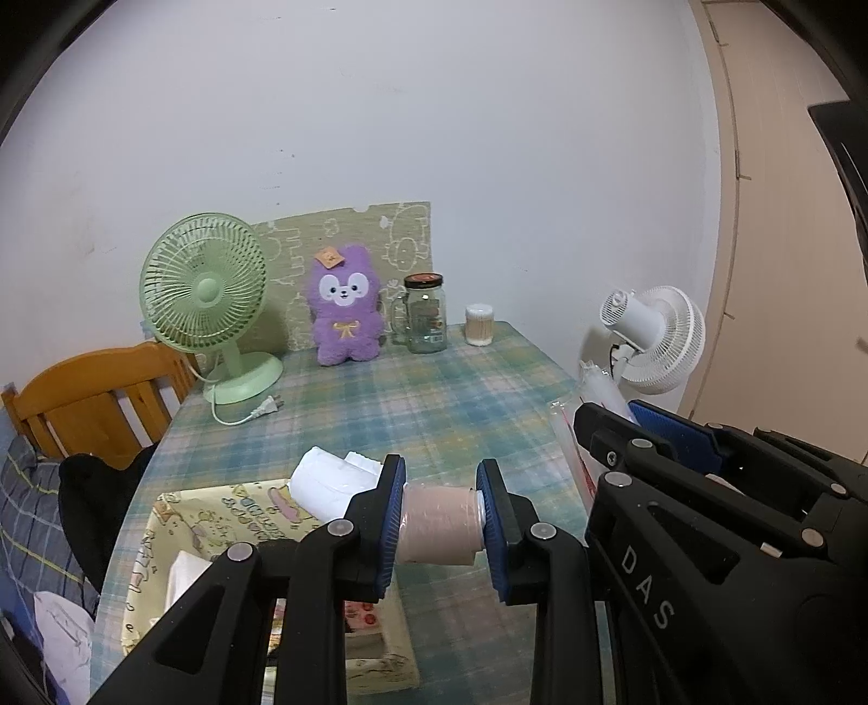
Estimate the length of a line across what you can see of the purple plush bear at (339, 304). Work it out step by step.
Physical size ~ 12.5 cm
Edges: (311, 309), (377, 299)
Size in the image = sqrt((377 - 311)**2 + (309 - 299)**2) = 67 px
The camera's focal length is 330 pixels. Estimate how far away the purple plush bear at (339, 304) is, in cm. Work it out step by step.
Depth = focal length * physical size / size in the image = 330 * 12.5 / 67 = 61.6 cm
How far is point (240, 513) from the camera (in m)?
0.225
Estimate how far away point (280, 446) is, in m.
0.411
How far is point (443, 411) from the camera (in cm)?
47.0
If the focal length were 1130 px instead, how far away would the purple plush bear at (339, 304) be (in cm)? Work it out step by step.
Depth = focal length * physical size / size in the image = 1130 * 12.5 / 67 = 210.8 cm
